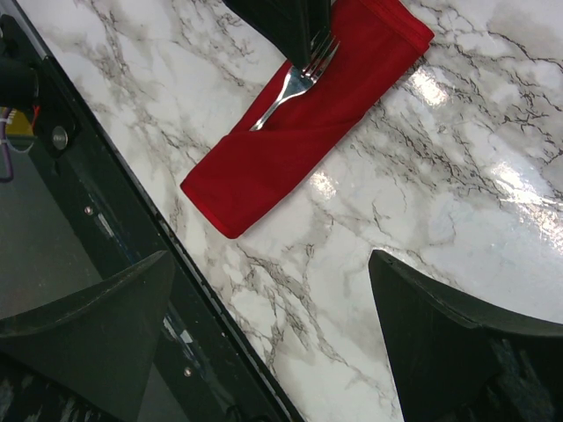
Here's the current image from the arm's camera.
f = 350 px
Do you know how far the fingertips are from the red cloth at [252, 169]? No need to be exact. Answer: 18cm.
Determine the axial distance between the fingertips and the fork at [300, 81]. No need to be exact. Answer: 18cm.
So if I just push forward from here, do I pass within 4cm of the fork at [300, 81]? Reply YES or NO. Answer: YES.
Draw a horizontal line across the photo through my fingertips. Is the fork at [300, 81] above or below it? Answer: Above.
